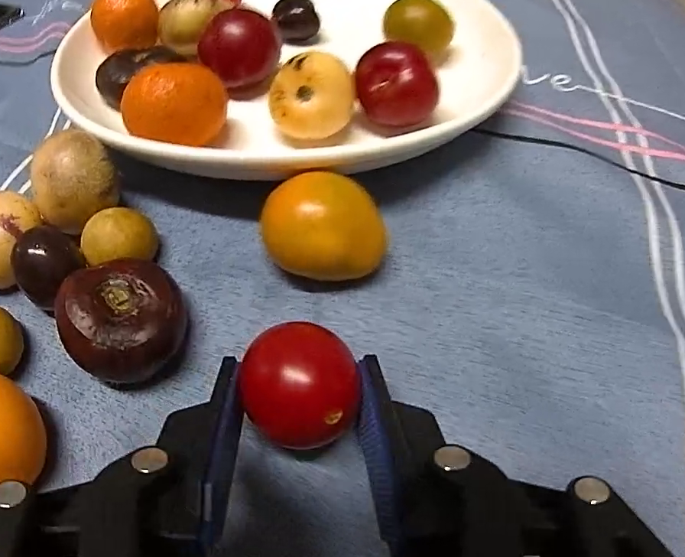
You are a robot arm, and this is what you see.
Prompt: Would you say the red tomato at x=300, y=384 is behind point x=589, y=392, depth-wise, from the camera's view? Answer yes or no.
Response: no

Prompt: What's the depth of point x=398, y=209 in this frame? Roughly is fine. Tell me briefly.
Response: Point x=398, y=209 lies at roughly 18 cm from the camera.

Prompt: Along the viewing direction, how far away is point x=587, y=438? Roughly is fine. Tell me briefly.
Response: Point x=587, y=438 appears at a camera distance of 13 cm.

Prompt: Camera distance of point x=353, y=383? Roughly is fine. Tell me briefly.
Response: Looking through the camera, point x=353, y=383 is about 11 cm away.

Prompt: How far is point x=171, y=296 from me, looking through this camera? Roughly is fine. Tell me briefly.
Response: From the lens, point x=171, y=296 is about 14 cm away.

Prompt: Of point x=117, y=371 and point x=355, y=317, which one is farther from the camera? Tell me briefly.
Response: Seen from the camera, of point x=355, y=317 and point x=117, y=371 the further one is point x=355, y=317.

